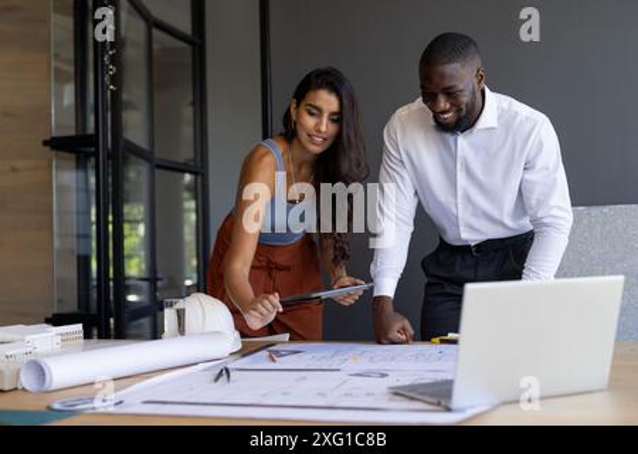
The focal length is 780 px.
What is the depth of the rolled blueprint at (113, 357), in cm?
128.5
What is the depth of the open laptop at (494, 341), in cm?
102.4
